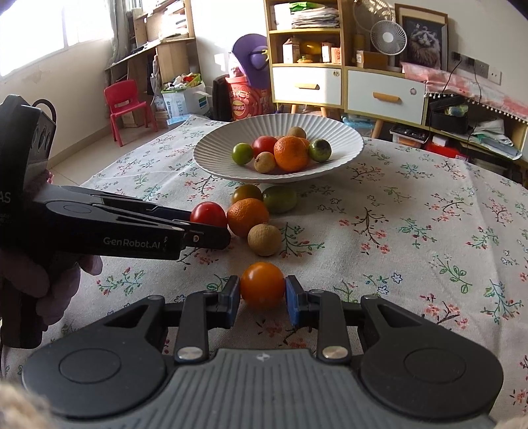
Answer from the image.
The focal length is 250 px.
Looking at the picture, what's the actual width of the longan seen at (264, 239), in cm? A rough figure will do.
3 cm

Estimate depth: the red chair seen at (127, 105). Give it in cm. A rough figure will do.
165 cm

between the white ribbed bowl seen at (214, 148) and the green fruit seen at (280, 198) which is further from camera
the white ribbed bowl

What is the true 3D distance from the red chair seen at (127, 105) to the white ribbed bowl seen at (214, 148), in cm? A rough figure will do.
193 cm

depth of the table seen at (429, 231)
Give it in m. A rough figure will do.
0.20 m

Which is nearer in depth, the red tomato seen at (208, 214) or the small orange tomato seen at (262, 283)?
the small orange tomato

